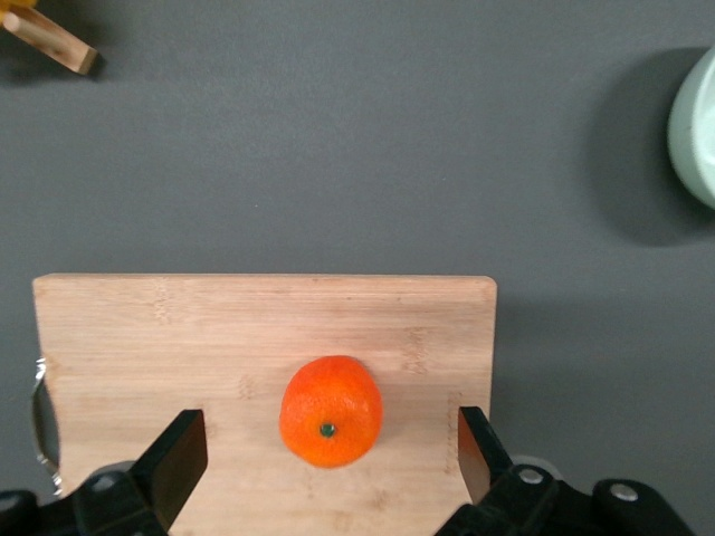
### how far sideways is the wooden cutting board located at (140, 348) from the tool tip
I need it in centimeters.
left: 15.2 cm

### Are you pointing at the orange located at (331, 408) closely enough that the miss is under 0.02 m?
nope

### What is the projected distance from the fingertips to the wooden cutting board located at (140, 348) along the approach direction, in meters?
0.151 m

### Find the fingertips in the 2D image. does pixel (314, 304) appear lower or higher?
higher

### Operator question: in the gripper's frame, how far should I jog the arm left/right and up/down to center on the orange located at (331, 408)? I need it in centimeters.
left: 0.8 cm and down: 3.0 cm

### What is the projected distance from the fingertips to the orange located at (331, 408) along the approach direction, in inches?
4.0 in

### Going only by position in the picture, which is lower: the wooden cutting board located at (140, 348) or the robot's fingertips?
the robot's fingertips

